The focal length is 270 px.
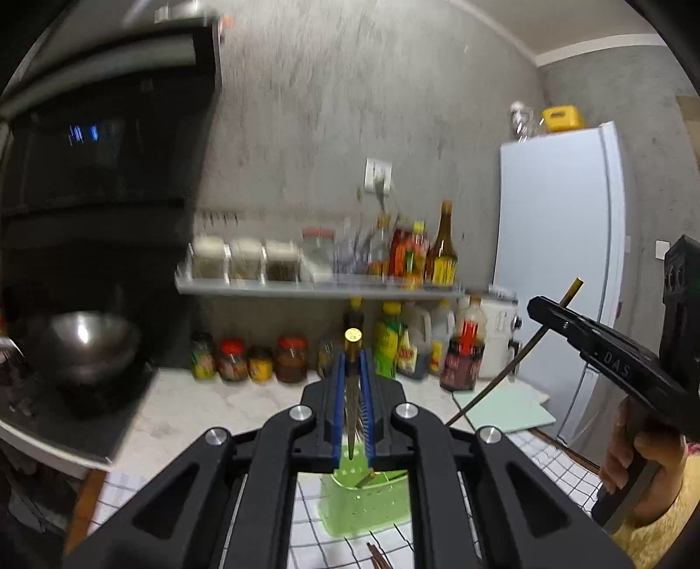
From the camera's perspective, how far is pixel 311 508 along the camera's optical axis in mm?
316

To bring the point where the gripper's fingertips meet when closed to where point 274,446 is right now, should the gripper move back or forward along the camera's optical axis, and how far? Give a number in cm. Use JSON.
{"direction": "back", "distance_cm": 7.1}

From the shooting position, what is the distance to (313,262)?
661mm

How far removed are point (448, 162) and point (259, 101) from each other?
66.3 cm

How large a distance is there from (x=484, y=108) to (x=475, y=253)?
65.7cm

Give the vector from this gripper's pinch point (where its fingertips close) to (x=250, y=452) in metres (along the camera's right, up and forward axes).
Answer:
(-0.026, -0.007, -0.071)

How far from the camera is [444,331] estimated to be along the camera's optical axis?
0.817m

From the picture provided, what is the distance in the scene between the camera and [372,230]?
2.346ft

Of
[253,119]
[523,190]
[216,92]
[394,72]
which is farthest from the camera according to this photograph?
[523,190]

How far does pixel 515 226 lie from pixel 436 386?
664mm

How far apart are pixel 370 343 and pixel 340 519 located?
591mm

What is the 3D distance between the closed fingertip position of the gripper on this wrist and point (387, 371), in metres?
0.702

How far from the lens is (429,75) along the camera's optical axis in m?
0.739

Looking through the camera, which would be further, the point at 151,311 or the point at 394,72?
the point at 394,72

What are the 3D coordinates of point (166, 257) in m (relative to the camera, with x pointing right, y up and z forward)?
(-0.467, 0.096, 0.571)

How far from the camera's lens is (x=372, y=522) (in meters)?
0.277

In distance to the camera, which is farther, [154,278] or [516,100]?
[516,100]

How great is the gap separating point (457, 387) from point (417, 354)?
0.528 ft

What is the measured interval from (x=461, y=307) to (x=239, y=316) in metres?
0.638

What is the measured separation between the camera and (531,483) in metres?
0.040

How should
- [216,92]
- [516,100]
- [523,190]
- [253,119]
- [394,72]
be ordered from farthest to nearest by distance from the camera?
[516,100] → [523,190] → [394,72] → [253,119] → [216,92]

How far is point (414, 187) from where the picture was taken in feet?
2.654

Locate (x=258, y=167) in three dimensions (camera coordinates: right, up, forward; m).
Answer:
(-0.247, 0.344, 0.643)

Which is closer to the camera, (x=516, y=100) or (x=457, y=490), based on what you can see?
(x=457, y=490)

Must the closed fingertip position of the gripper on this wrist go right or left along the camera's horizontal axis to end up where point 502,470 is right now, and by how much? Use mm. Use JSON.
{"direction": "right", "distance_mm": 37}

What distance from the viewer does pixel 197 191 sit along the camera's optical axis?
0.598m

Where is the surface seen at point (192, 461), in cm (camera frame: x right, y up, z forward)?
(-3.8, -4.1, 4.8)
